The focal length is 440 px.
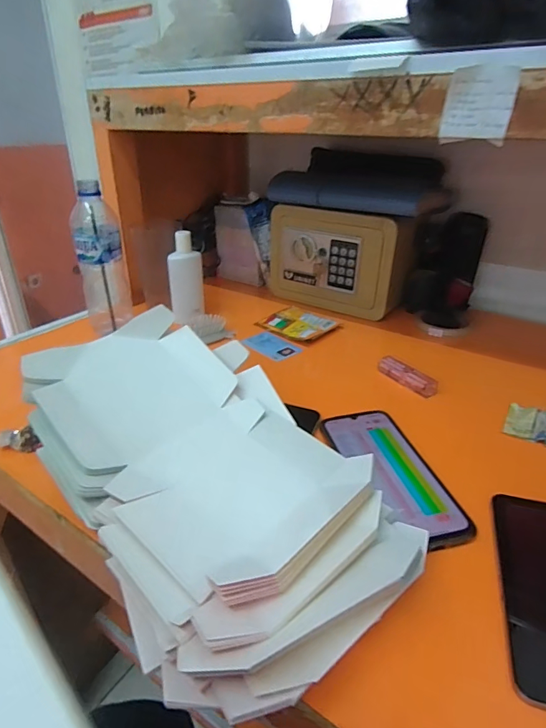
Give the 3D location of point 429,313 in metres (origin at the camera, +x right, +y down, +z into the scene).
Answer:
(0.263, -0.085, 0.738)

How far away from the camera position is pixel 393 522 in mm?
348

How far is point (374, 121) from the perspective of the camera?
1.434 ft

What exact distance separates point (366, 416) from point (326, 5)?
0.668 metres

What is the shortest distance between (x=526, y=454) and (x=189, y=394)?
0.355m

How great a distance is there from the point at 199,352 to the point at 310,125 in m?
0.277

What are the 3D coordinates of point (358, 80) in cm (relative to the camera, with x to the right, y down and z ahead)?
(8.4, -28.1, 43.1)

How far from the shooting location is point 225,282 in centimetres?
90.3

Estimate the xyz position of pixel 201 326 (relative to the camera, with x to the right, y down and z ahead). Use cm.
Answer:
(-10.8, -5.7, 65.3)

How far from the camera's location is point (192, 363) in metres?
0.473

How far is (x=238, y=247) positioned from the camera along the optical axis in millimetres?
841

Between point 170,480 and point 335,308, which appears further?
point 335,308

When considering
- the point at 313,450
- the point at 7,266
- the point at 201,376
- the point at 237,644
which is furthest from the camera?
the point at 7,266

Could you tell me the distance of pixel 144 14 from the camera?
92.8 cm

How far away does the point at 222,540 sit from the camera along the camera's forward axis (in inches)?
12.58

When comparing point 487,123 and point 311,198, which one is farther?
point 311,198

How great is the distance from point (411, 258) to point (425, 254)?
0.023 m

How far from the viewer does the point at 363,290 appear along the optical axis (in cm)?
72.1

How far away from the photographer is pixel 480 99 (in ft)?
1.250

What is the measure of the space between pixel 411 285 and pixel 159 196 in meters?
0.506

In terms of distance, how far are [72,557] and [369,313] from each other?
54.1cm

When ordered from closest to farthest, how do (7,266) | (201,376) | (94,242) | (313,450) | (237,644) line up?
(237,644) < (313,450) < (201,376) < (94,242) < (7,266)

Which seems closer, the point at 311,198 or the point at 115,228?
the point at 115,228
